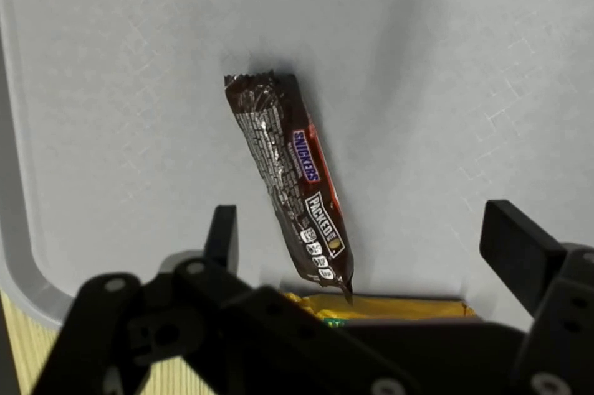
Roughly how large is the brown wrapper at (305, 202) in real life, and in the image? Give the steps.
Physical size ≈ 12.4 cm
Opposite edges: (256, 74), (339, 287)
Size in the image = √((339 − 256)² + (287 − 74)²) = 229 px
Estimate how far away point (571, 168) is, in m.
0.237
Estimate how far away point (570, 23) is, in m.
0.211
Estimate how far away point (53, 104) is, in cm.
26.2
